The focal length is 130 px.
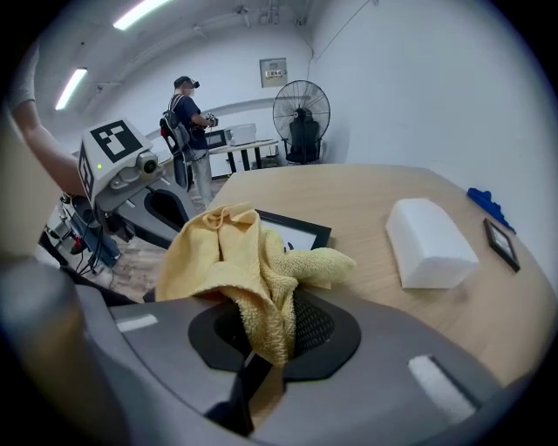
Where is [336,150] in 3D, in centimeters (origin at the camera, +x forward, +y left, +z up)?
(156.8, -74.7, 91.3)

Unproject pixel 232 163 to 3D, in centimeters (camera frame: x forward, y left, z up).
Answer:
(181.5, 71.4, 82.3)

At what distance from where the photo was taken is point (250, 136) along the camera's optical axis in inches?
57.26

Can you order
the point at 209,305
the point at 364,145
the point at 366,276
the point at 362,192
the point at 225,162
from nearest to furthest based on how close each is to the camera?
the point at 209,305 < the point at 366,276 < the point at 362,192 < the point at 364,145 < the point at 225,162

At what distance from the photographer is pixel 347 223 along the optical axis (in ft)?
0.637

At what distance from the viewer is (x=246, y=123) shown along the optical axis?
6.858ft

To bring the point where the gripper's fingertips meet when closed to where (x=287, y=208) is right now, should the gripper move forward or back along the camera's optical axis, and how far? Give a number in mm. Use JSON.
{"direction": "forward", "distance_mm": 138}

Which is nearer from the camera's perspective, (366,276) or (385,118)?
(366,276)

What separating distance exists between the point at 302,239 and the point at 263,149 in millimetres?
2511

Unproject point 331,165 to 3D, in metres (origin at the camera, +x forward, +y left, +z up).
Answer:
(0.443, -0.188, 0.192)

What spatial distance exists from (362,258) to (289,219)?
111mm

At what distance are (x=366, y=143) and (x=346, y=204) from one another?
116.4 centimetres

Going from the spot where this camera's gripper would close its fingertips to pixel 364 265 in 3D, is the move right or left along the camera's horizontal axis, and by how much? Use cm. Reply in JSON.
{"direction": "right", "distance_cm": 10.5}

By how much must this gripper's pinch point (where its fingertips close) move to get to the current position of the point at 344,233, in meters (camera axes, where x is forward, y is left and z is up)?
(0.071, -0.100, 0.032)

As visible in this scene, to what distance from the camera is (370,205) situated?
0.229 meters

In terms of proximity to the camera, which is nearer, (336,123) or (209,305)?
(209,305)

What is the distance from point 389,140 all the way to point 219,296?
120.2 centimetres

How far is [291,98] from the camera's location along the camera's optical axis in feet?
4.057

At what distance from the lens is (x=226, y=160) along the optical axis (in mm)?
2437

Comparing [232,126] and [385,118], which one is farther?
[232,126]

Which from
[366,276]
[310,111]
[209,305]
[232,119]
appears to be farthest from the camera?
[232,119]

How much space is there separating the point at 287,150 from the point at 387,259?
7.641ft

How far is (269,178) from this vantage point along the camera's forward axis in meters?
0.387

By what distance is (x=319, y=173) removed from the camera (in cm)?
38.6

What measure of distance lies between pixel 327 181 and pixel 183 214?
32.5 centimetres

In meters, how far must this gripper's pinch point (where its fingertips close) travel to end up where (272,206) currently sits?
0.170

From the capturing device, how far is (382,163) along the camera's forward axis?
0.834 meters
